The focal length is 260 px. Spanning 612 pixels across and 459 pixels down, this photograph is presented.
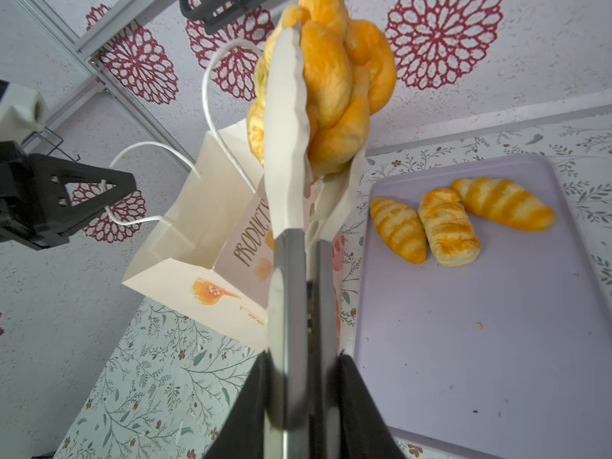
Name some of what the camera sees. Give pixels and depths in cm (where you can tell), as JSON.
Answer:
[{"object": "lilac tray", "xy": [496, 338], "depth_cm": 30.4}, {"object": "knotted fake bread", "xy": [338, 79]}]

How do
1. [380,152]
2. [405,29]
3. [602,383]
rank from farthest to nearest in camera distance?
[380,152] → [405,29] → [602,383]

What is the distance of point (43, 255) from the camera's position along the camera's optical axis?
0.559 m

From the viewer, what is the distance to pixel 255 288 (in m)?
0.220

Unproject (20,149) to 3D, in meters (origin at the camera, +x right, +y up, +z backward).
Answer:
(-0.241, 0.063, -0.215)

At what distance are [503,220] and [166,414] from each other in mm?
615

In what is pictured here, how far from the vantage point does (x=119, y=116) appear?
0.691m

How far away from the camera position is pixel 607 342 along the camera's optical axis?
26.2 centimetres

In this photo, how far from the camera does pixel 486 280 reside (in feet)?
1.114

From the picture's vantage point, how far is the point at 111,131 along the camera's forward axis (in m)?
0.676

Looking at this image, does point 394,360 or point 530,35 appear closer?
point 394,360

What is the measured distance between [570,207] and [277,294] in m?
0.432

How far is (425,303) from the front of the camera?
358 millimetres

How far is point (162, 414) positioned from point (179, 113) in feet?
2.162

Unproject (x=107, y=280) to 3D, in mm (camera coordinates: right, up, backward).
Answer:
(-512, -123, -665)

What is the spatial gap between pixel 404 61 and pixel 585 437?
0.513m

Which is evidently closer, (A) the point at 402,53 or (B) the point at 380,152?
(A) the point at 402,53

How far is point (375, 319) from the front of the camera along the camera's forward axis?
377mm
